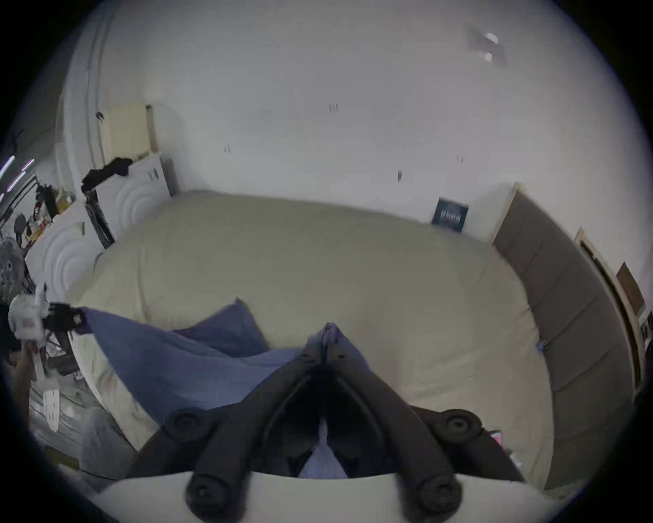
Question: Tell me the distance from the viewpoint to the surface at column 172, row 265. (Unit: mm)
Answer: 638 millimetres

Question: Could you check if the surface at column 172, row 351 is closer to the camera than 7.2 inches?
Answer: no

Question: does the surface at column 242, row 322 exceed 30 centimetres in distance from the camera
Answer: yes

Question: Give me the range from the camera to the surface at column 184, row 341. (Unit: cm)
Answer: 38.8 centimetres

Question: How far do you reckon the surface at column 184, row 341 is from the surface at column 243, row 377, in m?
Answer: 0.194 metres

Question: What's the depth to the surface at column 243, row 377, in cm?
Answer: 35.9 centimetres

